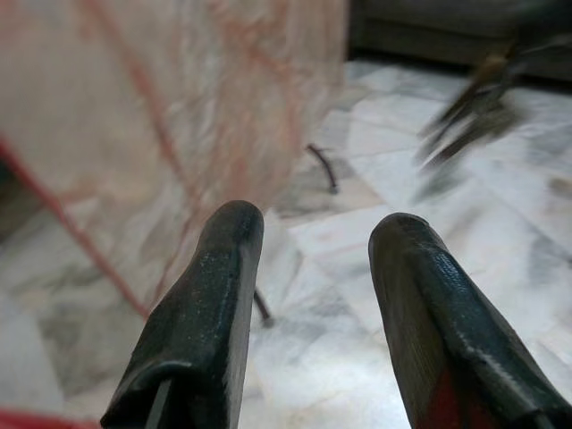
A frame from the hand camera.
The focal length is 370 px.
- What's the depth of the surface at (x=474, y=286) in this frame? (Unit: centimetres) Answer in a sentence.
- I'd estimate 6.7 centimetres.
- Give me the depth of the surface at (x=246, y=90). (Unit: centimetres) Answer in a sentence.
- The camera is 52.3 centimetres from the surface at (x=246, y=90).
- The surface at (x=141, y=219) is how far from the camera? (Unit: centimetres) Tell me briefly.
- Approximately 39.9 centimetres.
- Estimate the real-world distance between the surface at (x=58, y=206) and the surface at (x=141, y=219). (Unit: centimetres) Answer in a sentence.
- It comes to 10.1 centimetres.
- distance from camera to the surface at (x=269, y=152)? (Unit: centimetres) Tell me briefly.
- Approximately 65.4 centimetres.
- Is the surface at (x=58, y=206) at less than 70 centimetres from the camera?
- yep
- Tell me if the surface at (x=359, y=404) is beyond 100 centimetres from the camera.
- nope
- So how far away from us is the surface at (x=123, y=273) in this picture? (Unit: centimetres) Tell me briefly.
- Close to 39.5 centimetres.
